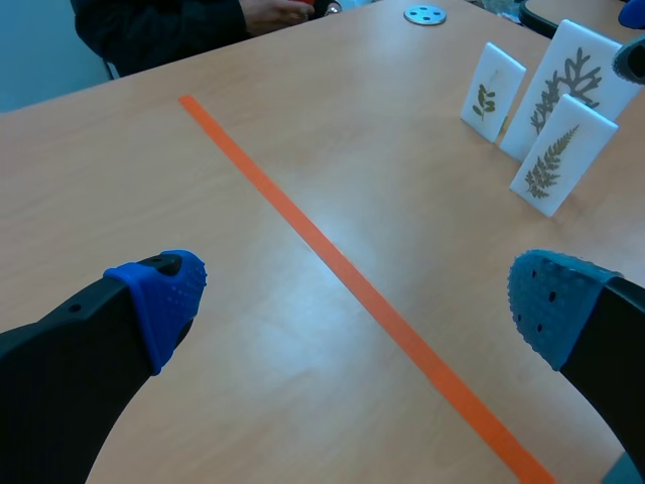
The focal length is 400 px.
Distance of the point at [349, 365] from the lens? 31 cm.
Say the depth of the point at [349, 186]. 42 cm.
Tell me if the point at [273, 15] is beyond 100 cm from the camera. Nope.
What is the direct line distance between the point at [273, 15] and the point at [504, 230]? 58 cm.
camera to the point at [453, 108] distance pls 50 cm.
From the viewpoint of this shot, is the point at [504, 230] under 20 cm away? Nope.
